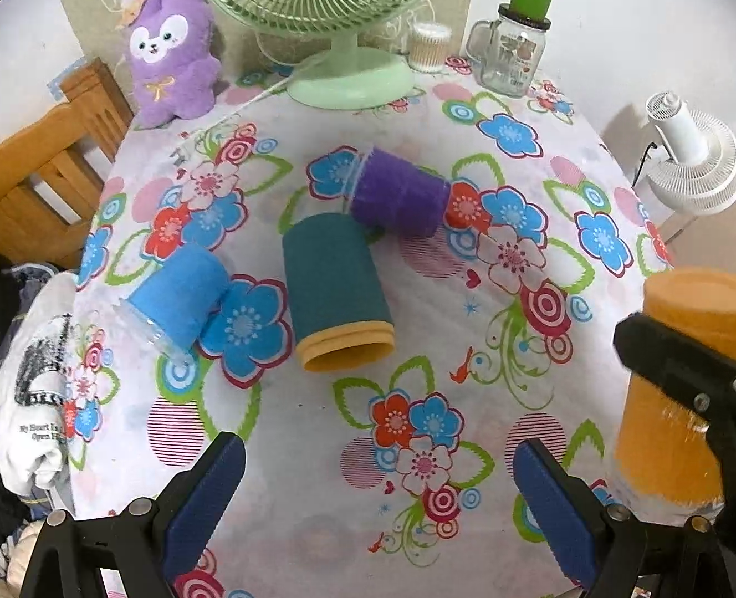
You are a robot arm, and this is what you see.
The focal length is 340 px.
Length of the straight line joining the blue cup at column 180, row 297 and the swab tub at column 429, row 48 (inches)?
Answer: 18
Length of the straight line joining the spot at pixel column 446, row 223 and the purple cup at column 402, row 192 (inches)?
Answer: 3
Length of the straight line joining the floral cloth at column 429, row 453 and the teal cup at column 338, row 289 (inches)?
Answer: 5
Length of the straight line joining the spot at pixel column 655, row 421 and the spot at pixel column 293, row 589 (inches)?
Answer: 10
Length of the straight line joining the spot at pixel column 522, row 202 and the spot at pixel column 324, row 559 (inches)?
Answer: 15
Length of the straight line joining the spot at pixel column 582, row 110 and the spot at pixel column 455, row 91 (inches)?
Answer: 17
is the swab tub at column 429, row 48 nearer to camera compared to the teal cup at column 338, row 289
(Y/N)
Answer: N
